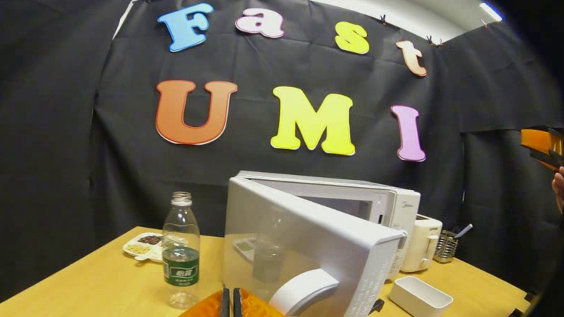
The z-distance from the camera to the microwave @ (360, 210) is 0.464m.
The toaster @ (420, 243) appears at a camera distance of 0.467m.
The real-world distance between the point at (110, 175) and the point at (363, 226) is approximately 0.840m.
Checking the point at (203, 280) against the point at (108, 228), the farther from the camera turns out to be the point at (108, 228).
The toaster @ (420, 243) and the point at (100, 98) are 1.173m apart.
